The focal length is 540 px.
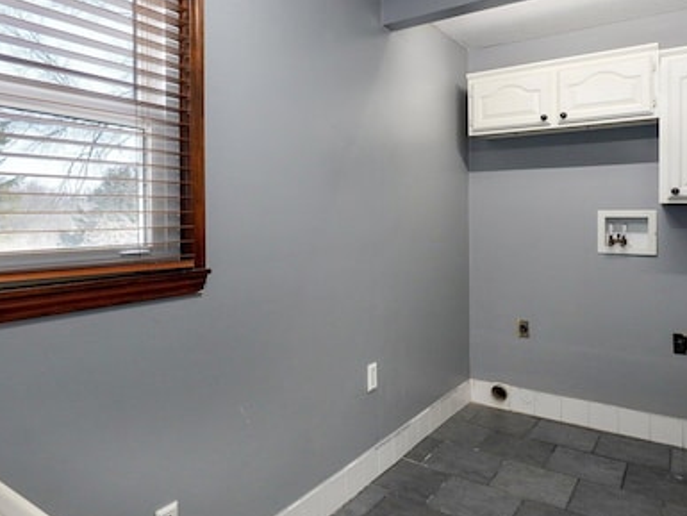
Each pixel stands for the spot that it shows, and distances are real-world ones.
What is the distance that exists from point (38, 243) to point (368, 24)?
1.91m

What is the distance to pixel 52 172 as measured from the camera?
52.0 inches

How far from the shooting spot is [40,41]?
1253 mm

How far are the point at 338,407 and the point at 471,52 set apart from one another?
8.58 feet

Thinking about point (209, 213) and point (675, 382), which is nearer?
point (209, 213)

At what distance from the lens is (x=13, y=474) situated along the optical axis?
127 centimetres

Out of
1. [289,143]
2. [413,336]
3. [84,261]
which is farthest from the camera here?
[413,336]

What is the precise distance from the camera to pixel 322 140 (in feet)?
7.56

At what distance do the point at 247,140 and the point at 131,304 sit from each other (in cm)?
72

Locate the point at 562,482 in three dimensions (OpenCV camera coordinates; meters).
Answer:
(1.04, 1.07, 2.80)

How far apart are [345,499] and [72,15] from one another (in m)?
2.21

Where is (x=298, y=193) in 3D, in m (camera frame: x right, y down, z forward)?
(-0.19, -0.26, 2.17)

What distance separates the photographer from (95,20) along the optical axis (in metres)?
1.38

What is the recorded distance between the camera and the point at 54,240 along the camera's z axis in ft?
4.42

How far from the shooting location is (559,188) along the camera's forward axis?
355 centimetres

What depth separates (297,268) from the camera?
7.19ft

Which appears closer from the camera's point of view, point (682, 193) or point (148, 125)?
point (148, 125)

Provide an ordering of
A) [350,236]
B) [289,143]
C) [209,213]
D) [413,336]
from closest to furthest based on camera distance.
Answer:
1. [209,213]
2. [289,143]
3. [350,236]
4. [413,336]

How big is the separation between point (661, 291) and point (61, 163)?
3250 mm

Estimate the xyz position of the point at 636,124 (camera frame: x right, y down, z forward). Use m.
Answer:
(1.67, -0.78, 3.24)

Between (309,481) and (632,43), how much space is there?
3.00m

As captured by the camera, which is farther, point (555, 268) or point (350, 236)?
point (555, 268)

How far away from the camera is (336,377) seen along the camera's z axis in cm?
247
